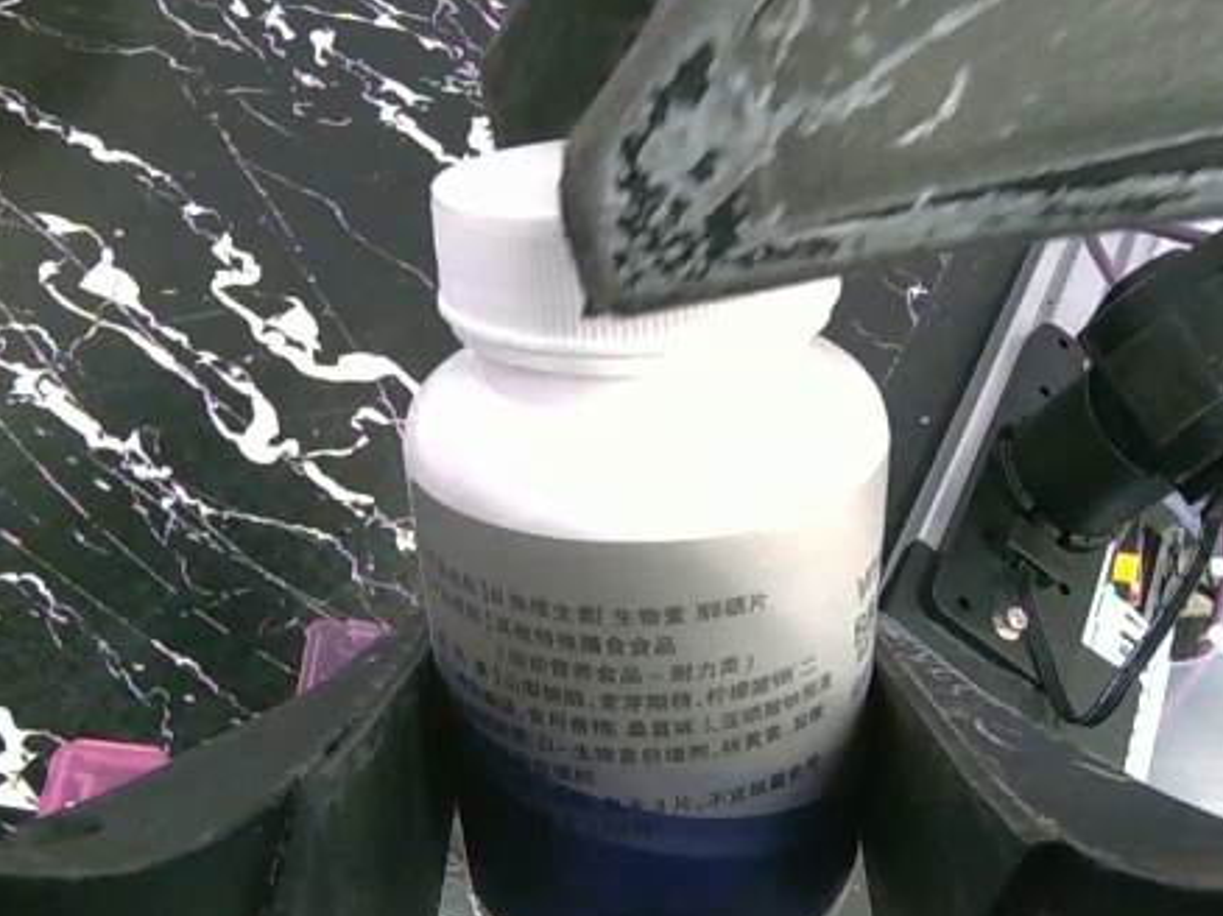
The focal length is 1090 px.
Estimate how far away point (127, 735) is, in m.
0.305
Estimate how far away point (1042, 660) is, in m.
0.435
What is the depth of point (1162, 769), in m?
0.450
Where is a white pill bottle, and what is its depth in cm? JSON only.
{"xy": [638, 624], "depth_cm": 9.8}
